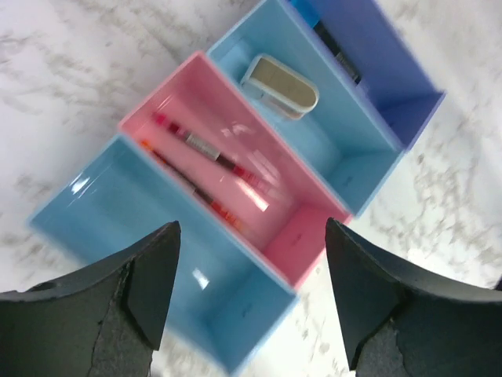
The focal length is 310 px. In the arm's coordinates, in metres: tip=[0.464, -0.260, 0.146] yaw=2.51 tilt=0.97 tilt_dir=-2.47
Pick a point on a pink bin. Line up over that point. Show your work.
Pink bin: pixel (283, 217)
Going straight down, the gripper lands at: (220, 221)
Error right in the picture ≈ 0.080 m
Error up in the picture ≈ -0.002 m
Picture right, in the arm's axes = (cos(yaw), sin(yaw)) = (cos(2.51), sin(2.51)) = (-0.807, 0.590)
Picture up, in the arm's axes = (-sin(yaw), cos(yaw)) = (-0.590, -0.807)
Move = error right × picture right + error up × picture up = 0.080 × (-0.807, 0.590) + (-0.002) × (-0.590, -0.807) = (-0.063, 0.049) m
New position = tip + move = (0.464, -0.260) + (-0.063, 0.049) = (0.401, -0.211) m
Length of the move = √((-0.063)² + 0.049²) = 0.080 m
Lined up before moving (within 0.02 m)? 0.080 ≥ 0.02, so no
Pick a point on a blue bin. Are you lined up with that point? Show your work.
Blue bin: pixel (229, 301)
Going straight down, the gripper lands at: (220, 221)
Error right in the picture ≈ 0.026 m
Error up in the picture ≈ -0.079 m
Picture right, in the arm's axes = (cos(yaw), sin(yaw)) = (cos(2.51), sin(2.51)) = (-0.807, 0.590)
Picture up, in the arm's axes = (-sin(yaw), cos(yaw)) = (-0.590, -0.807)
Move = error right × picture right + error up × picture up = 0.026 × (-0.807, 0.590) + (-0.079) × (-0.590, -0.807) = (0.026, 0.079) m
New position = tip + move = (0.464, -0.260) + (0.026, 0.079) = (0.490, -0.181) m
Length of the move = √(0.026² + 0.079²) = 0.083 m
Lined up (within 0.02 m)? 0.083 ≥ 0.02, so no
